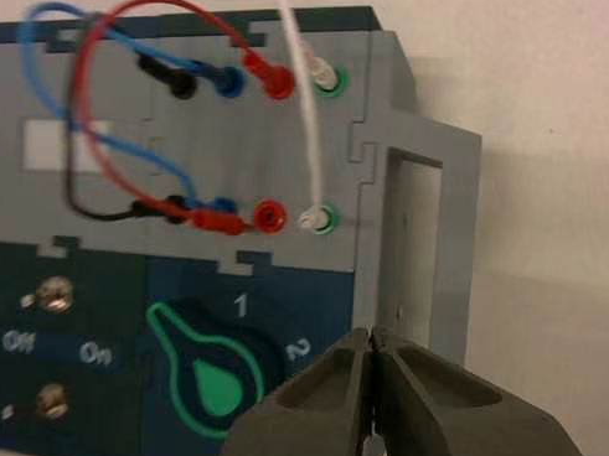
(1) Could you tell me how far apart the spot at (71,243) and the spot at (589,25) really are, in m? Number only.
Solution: 0.287
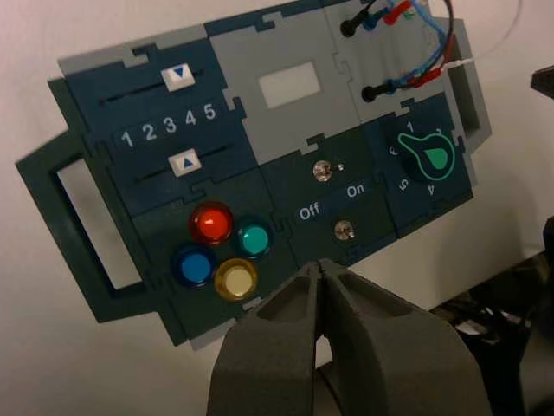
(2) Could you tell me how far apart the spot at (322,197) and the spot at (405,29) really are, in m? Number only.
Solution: 0.171
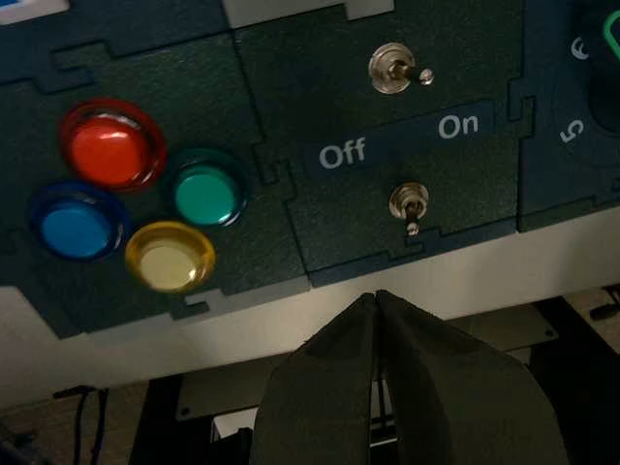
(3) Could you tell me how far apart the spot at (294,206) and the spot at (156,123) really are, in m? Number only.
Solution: 0.058
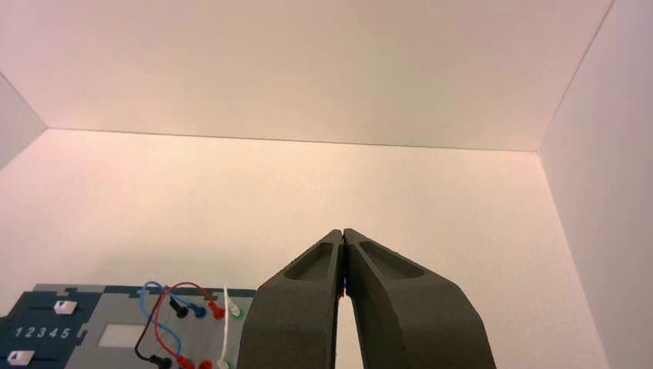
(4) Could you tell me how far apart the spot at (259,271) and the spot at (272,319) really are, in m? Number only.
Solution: 0.468
